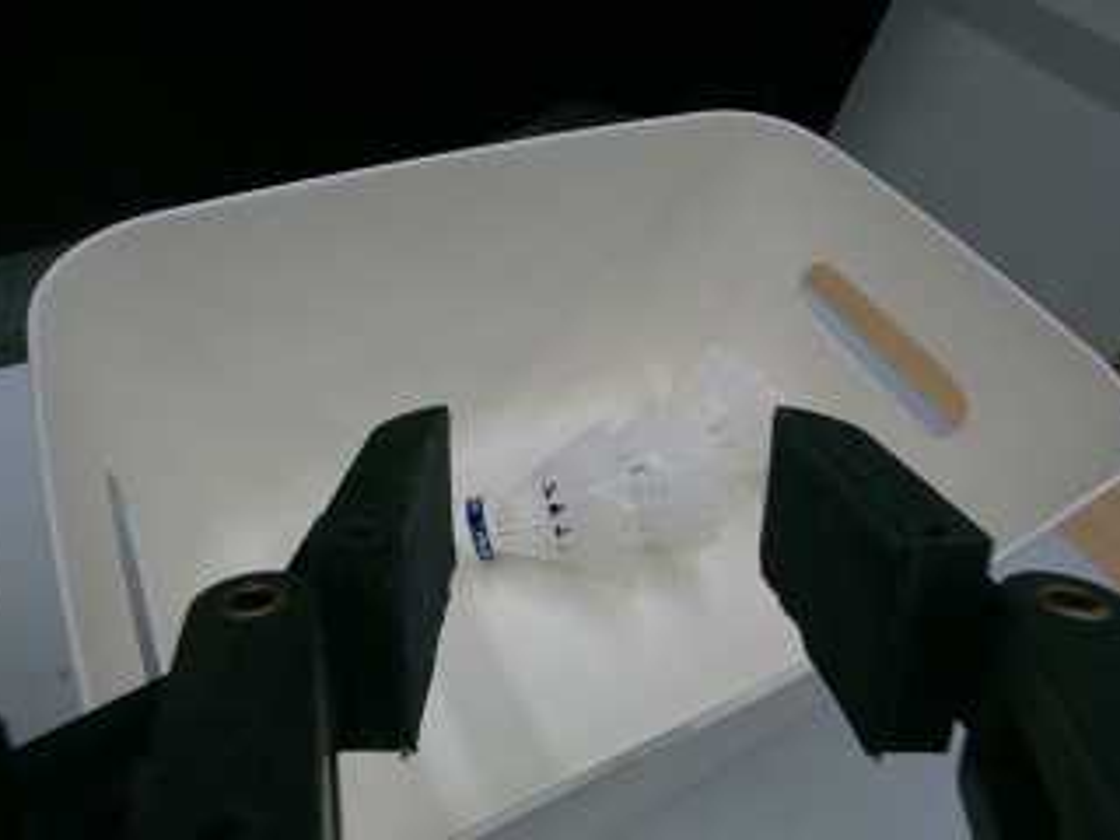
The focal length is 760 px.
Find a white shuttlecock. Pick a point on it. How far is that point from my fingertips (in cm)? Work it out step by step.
Where the fingertips would meet: pixel (604, 463), depth ≈ 11.2 cm
White shuttlecock: pixel (729, 397), depth ≈ 31.6 cm
Forward = object depth − fingertip depth = 31.6 − 11.2 = 20.4 cm
Right of the fingertips ≈ 6.8 cm
Down from the fingertips ≈ -1.6 cm
Straight-line distance = √(forward² + right² + down²) = √(20.4² + 6.8² + (-1.6)²) = 21.6 cm
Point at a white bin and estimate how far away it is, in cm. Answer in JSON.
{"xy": [502, 281], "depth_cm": 28.7}
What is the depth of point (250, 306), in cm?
23.8
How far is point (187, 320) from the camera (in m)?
0.227
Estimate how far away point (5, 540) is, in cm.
29.6
